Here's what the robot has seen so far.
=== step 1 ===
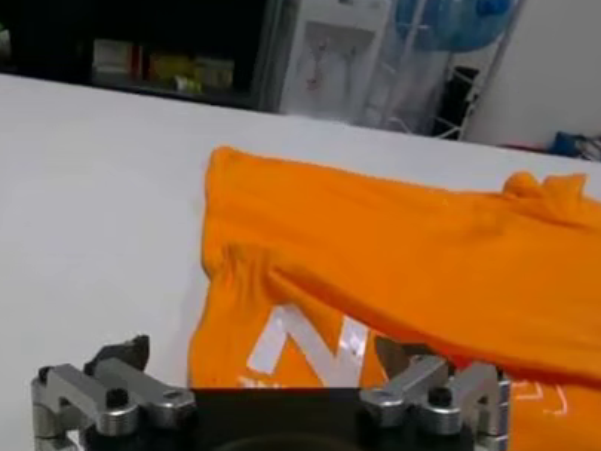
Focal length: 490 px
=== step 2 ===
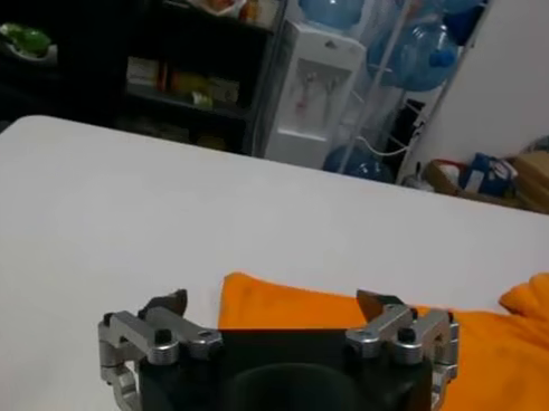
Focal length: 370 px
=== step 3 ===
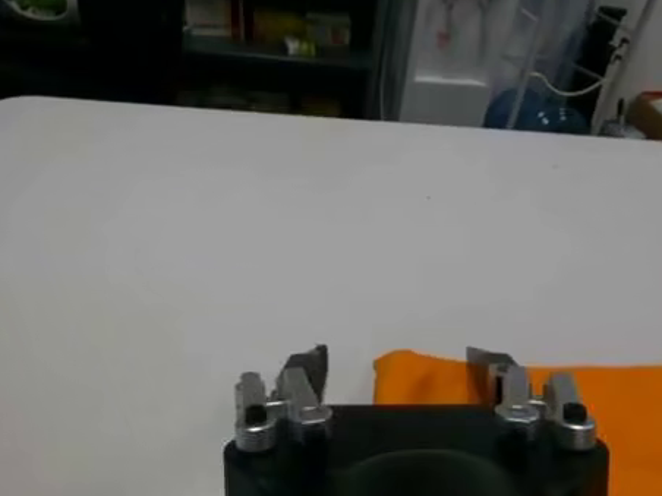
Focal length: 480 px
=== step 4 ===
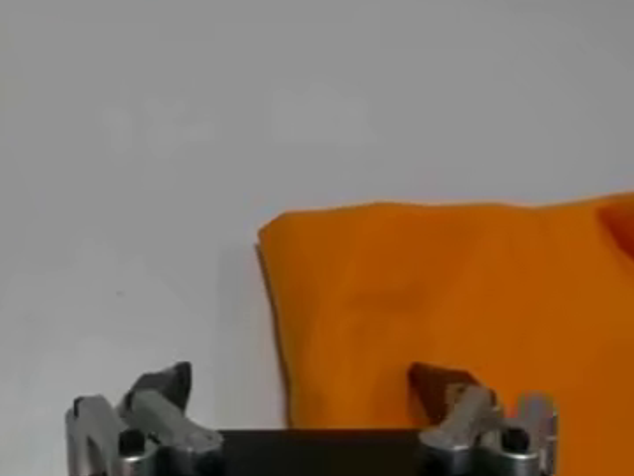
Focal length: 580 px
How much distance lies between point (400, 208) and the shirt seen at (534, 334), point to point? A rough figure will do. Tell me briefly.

Around 9 cm, point to point.

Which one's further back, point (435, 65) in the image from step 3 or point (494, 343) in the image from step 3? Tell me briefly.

Point (435, 65) in the image from step 3, I'd say.

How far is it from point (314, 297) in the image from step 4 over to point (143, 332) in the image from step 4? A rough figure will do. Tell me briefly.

About 7 cm, straight-line.

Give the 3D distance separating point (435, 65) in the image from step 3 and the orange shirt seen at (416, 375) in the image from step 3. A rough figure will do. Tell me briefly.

About 141 cm.

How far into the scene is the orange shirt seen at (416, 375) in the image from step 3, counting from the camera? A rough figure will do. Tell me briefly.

Roughly 21 cm from the viewpoint.

